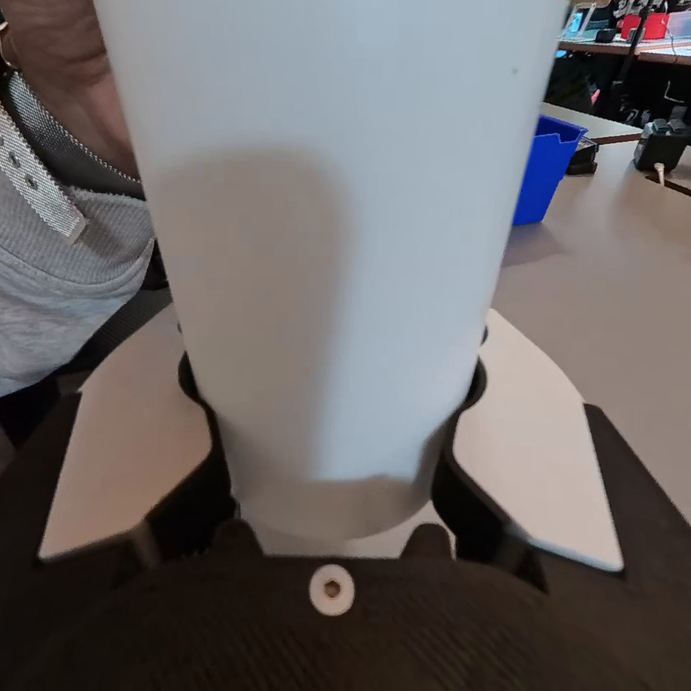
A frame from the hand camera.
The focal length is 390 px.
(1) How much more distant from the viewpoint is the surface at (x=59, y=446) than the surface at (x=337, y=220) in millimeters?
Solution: 22
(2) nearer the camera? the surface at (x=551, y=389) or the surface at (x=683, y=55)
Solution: surface at (x=551, y=389)
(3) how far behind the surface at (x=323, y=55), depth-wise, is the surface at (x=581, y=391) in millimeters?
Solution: 233
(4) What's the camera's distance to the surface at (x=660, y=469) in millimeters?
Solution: 230
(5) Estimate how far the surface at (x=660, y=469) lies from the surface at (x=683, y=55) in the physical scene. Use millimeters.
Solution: 2159
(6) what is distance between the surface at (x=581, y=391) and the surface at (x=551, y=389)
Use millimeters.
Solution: 213
